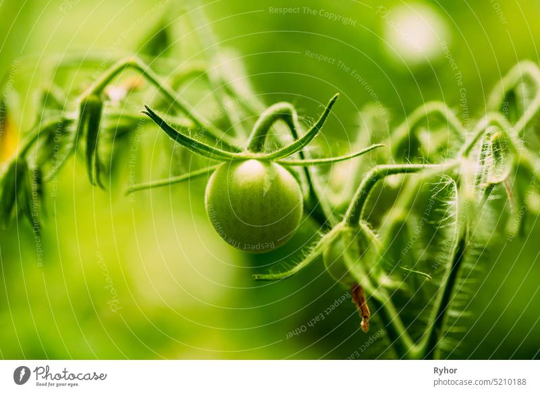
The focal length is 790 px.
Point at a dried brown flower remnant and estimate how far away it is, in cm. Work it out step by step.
Pixel: (361, 306)
Edge pixels: (356, 284), (366, 332)
Size in the image = √((366 − 356)² + (332 − 284)²) = 49 px
True size ≈ 1.0 cm
Distance from the camera = focal length × true size / size in the image = 790 × 1.0 / 49 = 16.1 cm
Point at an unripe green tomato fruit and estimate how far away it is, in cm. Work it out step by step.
Pixel: (254, 204)
Edge pixels: (208, 181), (297, 227)
Size in the image = √((297 − 208)² + (227 − 181)²) = 100 px
True size ≈ 1.9 cm
Distance from the camera = focal length × true size / size in the image = 790 × 1.9 / 100 = 15.0 cm
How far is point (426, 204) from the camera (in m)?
0.199
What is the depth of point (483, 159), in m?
0.164
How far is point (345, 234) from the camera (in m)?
0.156
